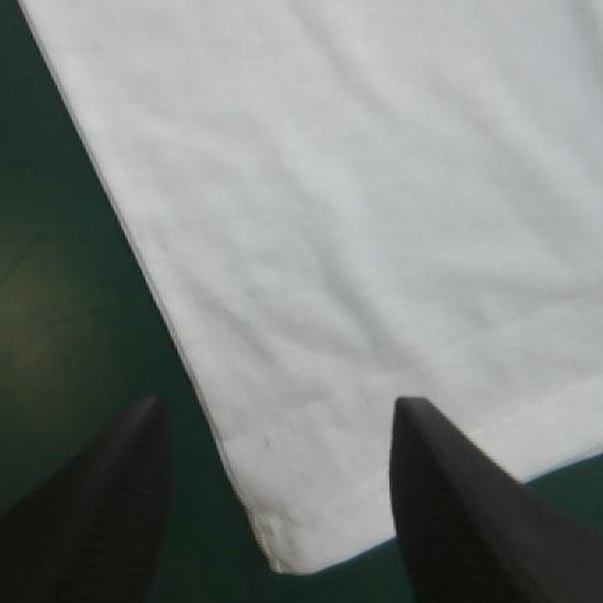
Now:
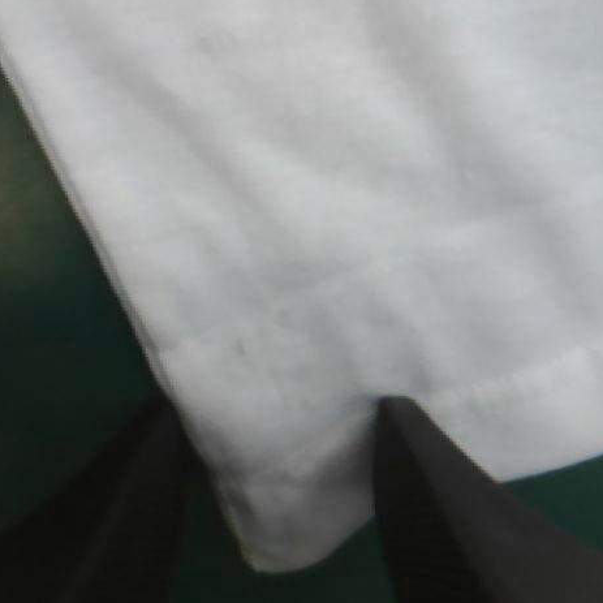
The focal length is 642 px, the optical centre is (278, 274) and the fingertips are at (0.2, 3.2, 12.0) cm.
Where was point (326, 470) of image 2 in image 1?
[314, 518]
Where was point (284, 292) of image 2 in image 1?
[290, 410]
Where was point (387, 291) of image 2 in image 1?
[344, 409]
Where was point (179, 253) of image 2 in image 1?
[236, 390]
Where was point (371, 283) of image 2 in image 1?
[336, 405]
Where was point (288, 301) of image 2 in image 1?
[292, 415]
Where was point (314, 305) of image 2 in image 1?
[306, 417]
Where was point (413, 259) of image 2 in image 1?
[357, 392]
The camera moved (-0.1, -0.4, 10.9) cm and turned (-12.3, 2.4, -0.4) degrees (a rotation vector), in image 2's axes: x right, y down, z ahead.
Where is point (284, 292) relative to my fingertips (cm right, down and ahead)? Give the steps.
Match in image 1: (290, 410)
Lens distortion: too large to triangulate
Depth ≈ 10.9 cm
Right of the camera = (x - centre x) × depth / focal length = (284 - 278) × 10.9 / 642 = 0.1 cm
Down from the camera = (y - centre y) × depth / focal length = (292 - 274) × 10.9 / 642 = 0.3 cm
Offset = (right, down, depth) - fingertips = (0.1, 0.3, 10.9) - (0.2, 3.2, 12.0) = (-0.1, -2.9, -1.1) cm
If I closed now, would that point be between the fingertips? no
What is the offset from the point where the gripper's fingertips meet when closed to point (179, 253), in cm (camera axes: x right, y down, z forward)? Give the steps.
Match in image 1: (236, 390)
Lens distortion: too large to triangulate
Depth ≈ 10.5 cm
Right of the camera = (x - centre x) × depth / focal length = (179 - 278) × 10.5 / 642 = -1.6 cm
Down from the camera = (y - centre y) × depth / focal length = (253 - 274) × 10.5 / 642 = -0.3 cm
Offset = (right, down, depth) - fingertips = (-1.6, -0.3, 10.5) - (0.2, 3.2, 12.0) = (-1.8, -3.5, -1.5) cm
If I closed now, would that point be between the fingertips? no
